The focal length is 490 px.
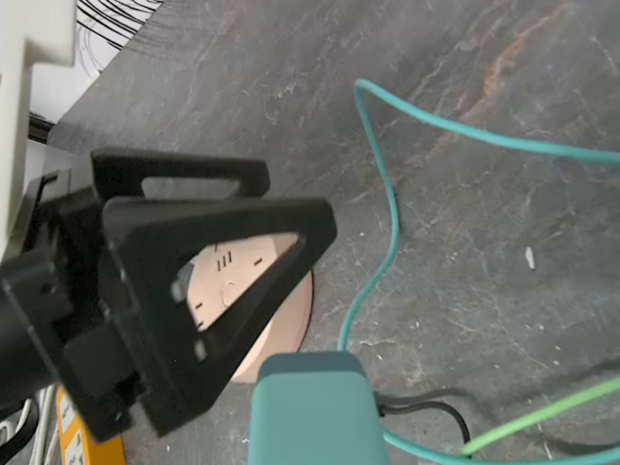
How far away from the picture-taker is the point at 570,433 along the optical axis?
18.6cm

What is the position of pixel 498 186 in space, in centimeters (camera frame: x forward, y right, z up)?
(22.9, 8.8, 2.0)

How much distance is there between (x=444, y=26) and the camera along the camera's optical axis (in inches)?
10.67

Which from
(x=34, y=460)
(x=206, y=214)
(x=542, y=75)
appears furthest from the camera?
(x=34, y=460)

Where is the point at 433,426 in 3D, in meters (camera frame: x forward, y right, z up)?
(0.228, 0.057, -0.084)

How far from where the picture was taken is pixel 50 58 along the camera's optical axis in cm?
14.9

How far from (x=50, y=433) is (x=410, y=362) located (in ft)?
1.607

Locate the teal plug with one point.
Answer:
(318,439)

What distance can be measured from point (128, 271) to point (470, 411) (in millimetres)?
157

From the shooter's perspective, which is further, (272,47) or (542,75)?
(272,47)

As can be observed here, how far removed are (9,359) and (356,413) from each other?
13.0 cm

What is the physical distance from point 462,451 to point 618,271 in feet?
0.313

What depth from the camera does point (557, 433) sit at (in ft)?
0.621

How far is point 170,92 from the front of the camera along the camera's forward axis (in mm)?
518

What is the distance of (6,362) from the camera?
161 mm

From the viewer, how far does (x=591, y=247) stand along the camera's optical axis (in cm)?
19.4

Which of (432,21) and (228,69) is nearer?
(432,21)

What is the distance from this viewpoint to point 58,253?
0.144 m
